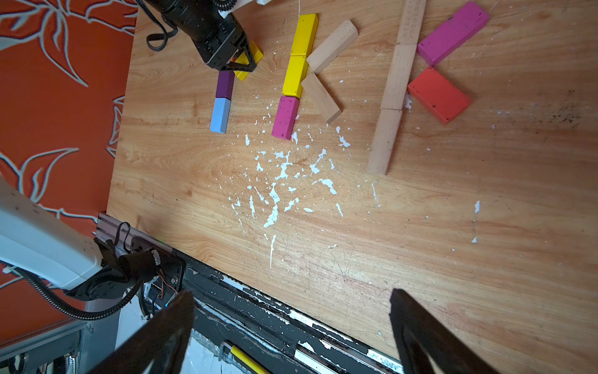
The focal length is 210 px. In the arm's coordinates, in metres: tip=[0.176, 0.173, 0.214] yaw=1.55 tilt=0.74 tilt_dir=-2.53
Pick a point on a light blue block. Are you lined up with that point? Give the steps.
Light blue block: at (221, 112)
Where the gripper would land if it went straight down: (368, 242)
Gap right in the image ≈ -0.257 m
Gap up in the image ≈ 0.210 m
Image right, in the arm's axes = (cos(yaw), sin(yaw)) = (cos(1.55), sin(1.55)) = (0.021, 1.000)
Image up, in the arm's axes = (-sin(yaw), cos(yaw)) = (-1.000, 0.021)
Move = gap right · image right + gap up · image up = -0.257 · (0.021, 1.000) + 0.210 · (-1.000, 0.021) = (-0.215, -0.253) m
Goal = tip + move = (0.176, 0.173) + (-0.215, -0.253) = (-0.039, -0.080) m
Distance to move = √((-0.215)² + (-0.253)²) = 0.332 m
Lined up (within 0.02 m)? 0.332 ≥ 0.02, so no
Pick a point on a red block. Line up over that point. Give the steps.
Red block: at (430, 87)
Where the gripper would land if it went straight down: (368, 242)
Gap right in the image ≈ 0.076 m
Gap up in the image ≈ 0.170 m
Image right, in the arm's axes = (cos(yaw), sin(yaw)) = (cos(1.55), sin(1.55)) = (0.021, 1.000)
Image up, in the arm's axes = (-sin(yaw), cos(yaw)) = (-1.000, 0.021)
Move = gap right · image right + gap up · image up = 0.076 · (0.021, 1.000) + 0.170 · (-1.000, 0.021) = (-0.168, 0.080) m
Goal = tip + move = (0.176, 0.173) + (-0.168, 0.080) = (0.008, 0.253) m
Distance to move = √((-0.168)² + 0.080²) = 0.186 m
Lined up before moving (within 0.02 m)? 0.186 ≥ 0.02, so no
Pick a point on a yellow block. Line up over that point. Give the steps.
Yellow block: at (297, 64)
Where the gripper would land if it went straight down: (368, 242)
Gap right in the image ≈ -0.094 m
Gap up in the image ≈ 0.249 m
Image right, in the arm's axes = (cos(yaw), sin(yaw)) = (cos(1.55), sin(1.55)) = (0.021, 1.000)
Image up, in the arm's axes = (-sin(yaw), cos(yaw)) = (-1.000, 0.021)
Move = gap right · image right + gap up · image up = -0.094 · (0.021, 1.000) + 0.249 · (-1.000, 0.021) = (-0.251, -0.089) m
Goal = tip + move = (0.176, 0.173) + (-0.251, -0.089) = (-0.075, 0.084) m
Distance to move = √((-0.251)² + (-0.089)²) = 0.266 m
Lined up before moving (within 0.02 m)? 0.266 ≥ 0.02, so no
